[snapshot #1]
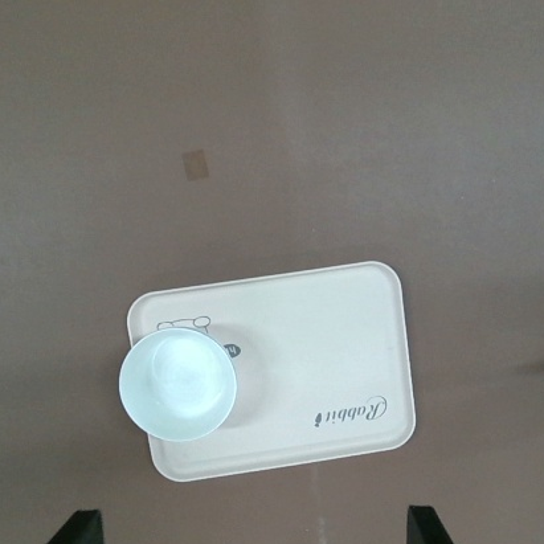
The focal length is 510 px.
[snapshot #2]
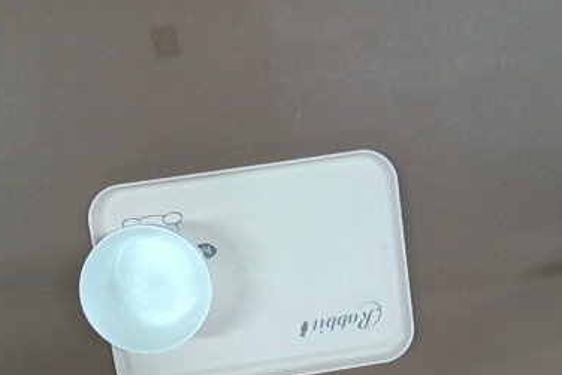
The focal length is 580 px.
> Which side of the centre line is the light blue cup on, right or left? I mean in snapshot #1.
Left
